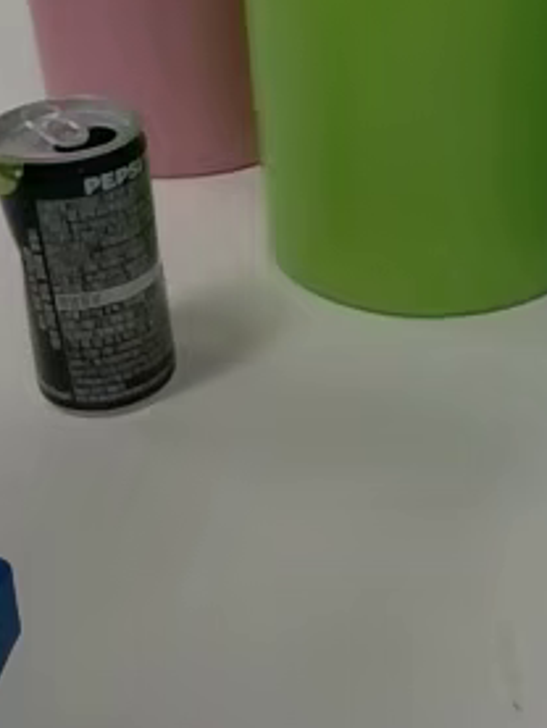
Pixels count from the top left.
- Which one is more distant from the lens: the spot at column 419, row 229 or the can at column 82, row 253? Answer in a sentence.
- Of the spot at column 419, row 229 and the can at column 82, row 253, the more distant from the viewpoint is the spot at column 419, row 229.
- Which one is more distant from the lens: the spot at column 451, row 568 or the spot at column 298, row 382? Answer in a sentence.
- Of the spot at column 451, row 568 and the spot at column 298, row 382, the more distant from the viewpoint is the spot at column 298, row 382.
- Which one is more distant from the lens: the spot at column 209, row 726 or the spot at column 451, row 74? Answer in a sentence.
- Of the spot at column 209, row 726 and the spot at column 451, row 74, the more distant from the viewpoint is the spot at column 451, row 74.
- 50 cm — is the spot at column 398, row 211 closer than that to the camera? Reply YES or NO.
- YES
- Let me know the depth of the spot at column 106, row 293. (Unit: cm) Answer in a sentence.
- The spot at column 106, row 293 appears at a camera distance of 36.0 cm.
